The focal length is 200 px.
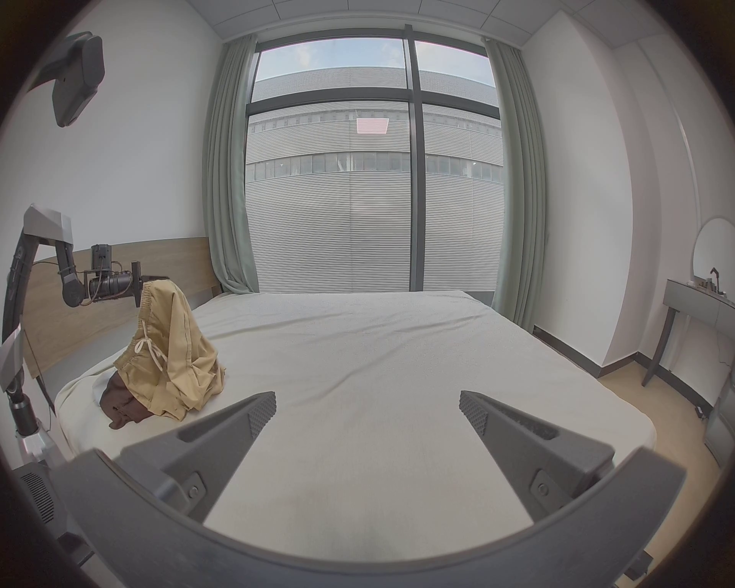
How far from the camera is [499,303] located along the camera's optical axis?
1.419 metres

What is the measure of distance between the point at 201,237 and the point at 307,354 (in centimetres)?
131.7

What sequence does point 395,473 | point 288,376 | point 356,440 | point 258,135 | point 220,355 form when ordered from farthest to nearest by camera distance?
point 258,135
point 220,355
point 288,376
point 356,440
point 395,473

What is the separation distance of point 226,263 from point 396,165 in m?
1.521

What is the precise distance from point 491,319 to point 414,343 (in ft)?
1.675

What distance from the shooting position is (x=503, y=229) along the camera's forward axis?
4.358 feet

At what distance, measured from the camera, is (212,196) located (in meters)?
1.174

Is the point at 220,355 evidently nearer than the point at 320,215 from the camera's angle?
Yes

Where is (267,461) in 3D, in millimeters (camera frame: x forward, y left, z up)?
(287, 192, -320)

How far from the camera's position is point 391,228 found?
151.0 centimetres

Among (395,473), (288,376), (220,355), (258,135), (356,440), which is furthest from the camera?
(258,135)

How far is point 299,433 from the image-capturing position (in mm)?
363

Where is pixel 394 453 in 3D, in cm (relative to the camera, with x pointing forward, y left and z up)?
(31.8, -5.2, -30.5)

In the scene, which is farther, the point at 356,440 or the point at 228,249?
the point at 228,249

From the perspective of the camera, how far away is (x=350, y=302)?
1.237m

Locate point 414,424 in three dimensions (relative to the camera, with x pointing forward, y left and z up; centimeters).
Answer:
(38.5, -10.5, -28.5)

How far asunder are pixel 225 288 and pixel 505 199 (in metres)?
2.321

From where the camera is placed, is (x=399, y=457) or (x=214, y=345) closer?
(x=399, y=457)

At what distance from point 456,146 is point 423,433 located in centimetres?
179.4

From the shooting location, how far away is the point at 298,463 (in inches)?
11.52

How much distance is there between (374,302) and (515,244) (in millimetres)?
1184

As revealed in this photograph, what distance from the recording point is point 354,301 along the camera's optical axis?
125.3 centimetres

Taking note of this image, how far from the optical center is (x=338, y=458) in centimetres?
31.2
